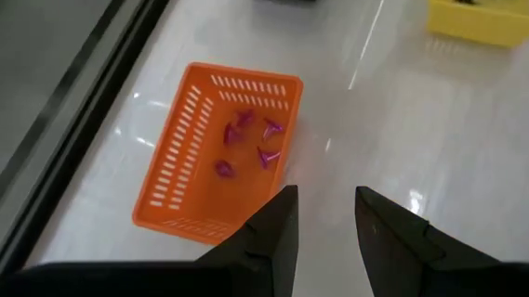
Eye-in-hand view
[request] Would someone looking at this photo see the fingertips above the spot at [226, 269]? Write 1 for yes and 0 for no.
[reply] 1
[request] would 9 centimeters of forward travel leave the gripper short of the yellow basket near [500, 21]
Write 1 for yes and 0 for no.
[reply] 1
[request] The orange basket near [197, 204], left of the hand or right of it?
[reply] left
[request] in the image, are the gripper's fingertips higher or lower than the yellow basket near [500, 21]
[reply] lower
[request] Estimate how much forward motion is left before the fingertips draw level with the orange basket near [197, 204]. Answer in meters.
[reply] 0.163 meters
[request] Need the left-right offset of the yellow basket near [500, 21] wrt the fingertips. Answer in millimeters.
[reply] right: 169 millimeters
